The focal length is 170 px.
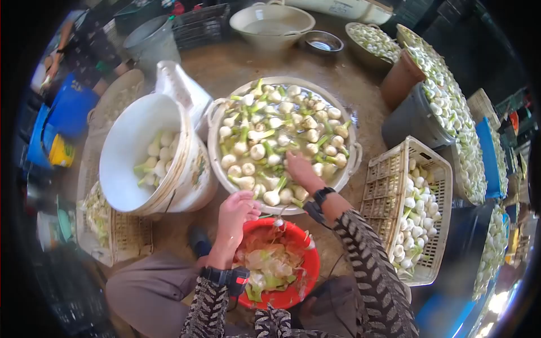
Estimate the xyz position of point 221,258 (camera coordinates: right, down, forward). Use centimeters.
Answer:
(-11.3, 16.4, 29.8)

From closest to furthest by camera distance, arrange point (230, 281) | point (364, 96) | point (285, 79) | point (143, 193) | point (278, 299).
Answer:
point (230, 281)
point (278, 299)
point (143, 193)
point (285, 79)
point (364, 96)

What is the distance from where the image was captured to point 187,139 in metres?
0.338

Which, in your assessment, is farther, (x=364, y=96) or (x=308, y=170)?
(x=364, y=96)

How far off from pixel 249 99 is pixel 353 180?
1.852 feet

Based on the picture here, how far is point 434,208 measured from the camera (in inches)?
19.57

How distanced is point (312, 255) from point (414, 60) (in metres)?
0.970

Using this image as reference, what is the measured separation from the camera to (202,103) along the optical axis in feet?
1.709

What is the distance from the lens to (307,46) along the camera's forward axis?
0.864 metres

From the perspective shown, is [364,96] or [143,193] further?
[364,96]

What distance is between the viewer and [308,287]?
412mm

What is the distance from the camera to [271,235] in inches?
21.57

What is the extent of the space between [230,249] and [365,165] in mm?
713

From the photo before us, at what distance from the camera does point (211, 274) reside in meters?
0.282

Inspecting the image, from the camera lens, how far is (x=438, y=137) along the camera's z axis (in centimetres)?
46.6

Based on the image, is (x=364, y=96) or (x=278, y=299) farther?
(x=364, y=96)

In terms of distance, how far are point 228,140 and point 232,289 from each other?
46.3cm

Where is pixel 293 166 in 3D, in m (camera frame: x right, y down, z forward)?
(0.044, -0.026, 0.531)

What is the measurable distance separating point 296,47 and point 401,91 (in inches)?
26.23

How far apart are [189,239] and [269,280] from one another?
1.178ft

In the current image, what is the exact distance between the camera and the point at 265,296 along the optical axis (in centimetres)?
46.3

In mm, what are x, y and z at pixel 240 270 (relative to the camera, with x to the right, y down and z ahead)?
(-77, 190, 300)

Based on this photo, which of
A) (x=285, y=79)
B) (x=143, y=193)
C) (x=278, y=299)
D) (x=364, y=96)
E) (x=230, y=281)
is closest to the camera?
(x=230, y=281)
